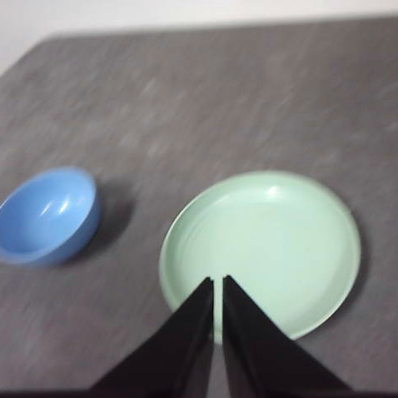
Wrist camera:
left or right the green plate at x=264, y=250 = right
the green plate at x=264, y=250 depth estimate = 39.8 centimetres
